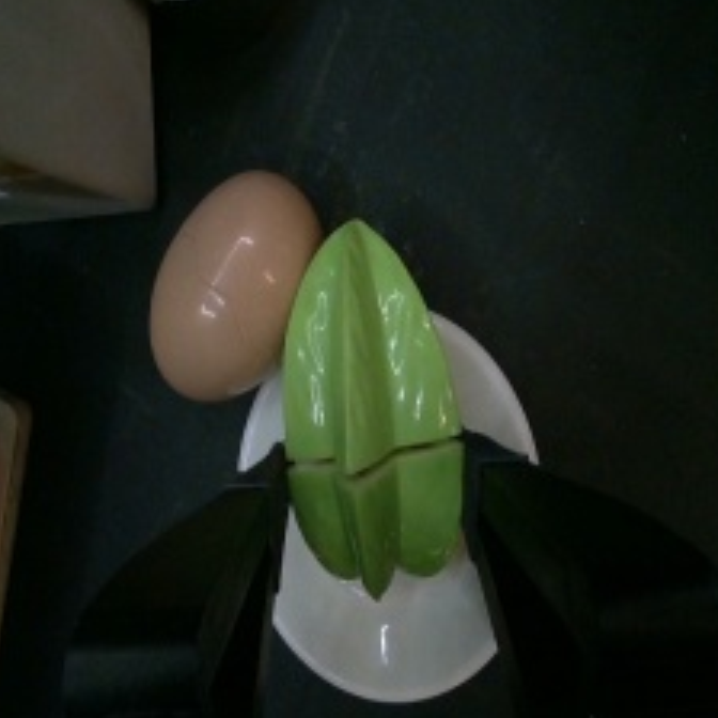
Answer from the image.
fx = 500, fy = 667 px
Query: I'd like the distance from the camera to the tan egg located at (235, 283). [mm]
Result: 146 mm
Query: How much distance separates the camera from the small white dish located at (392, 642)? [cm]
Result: 17.7 cm
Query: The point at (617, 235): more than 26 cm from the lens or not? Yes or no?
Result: No
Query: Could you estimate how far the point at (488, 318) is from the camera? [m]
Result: 0.172 m
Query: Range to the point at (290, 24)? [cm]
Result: 17.8 cm
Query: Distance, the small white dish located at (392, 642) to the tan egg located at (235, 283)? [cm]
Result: 10.9 cm
